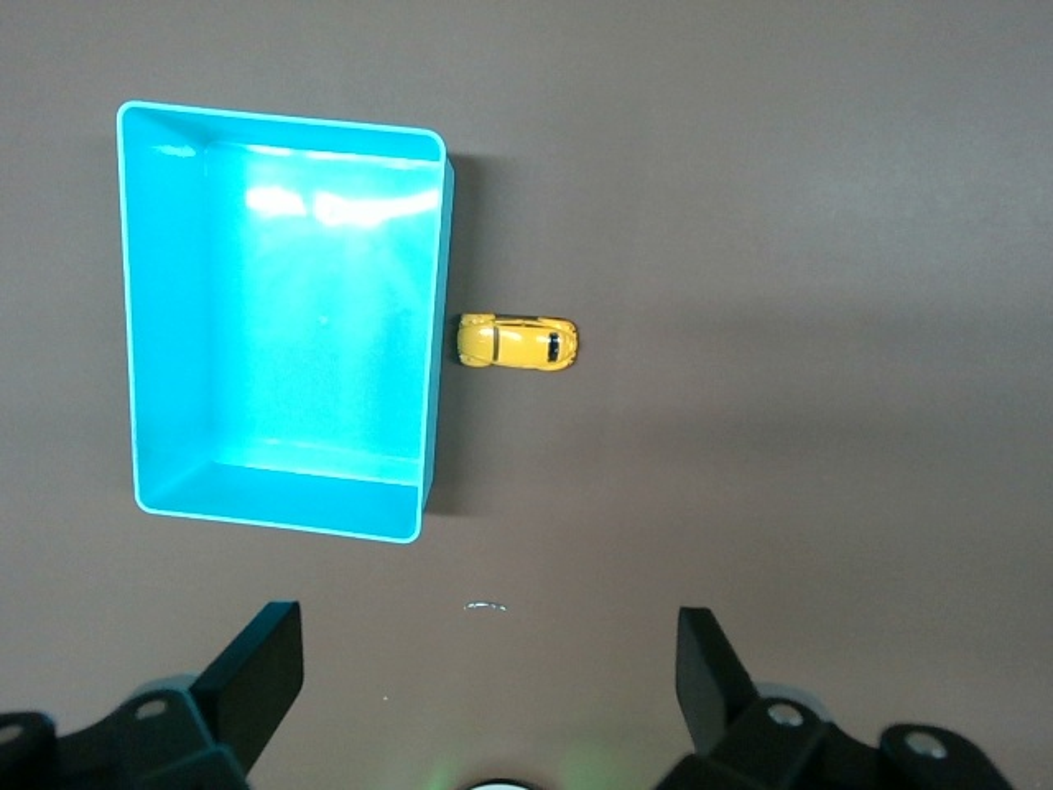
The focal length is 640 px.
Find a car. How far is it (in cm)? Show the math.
Location: (519, 343)
Edge pixels: (456, 339), (577, 345)
Span in pixels = sqrt((577 - 456)**2 + (345 - 339)**2) = 121 px
Physical span ~ 10.7 cm
Distance = focal length * physical span / span in pixels = 640 * 10.7 / 121 = 56.6 cm
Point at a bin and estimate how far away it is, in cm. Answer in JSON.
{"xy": [440, 295], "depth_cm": 52.7}
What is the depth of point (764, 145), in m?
0.536
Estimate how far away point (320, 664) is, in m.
0.673
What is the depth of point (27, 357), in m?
0.603
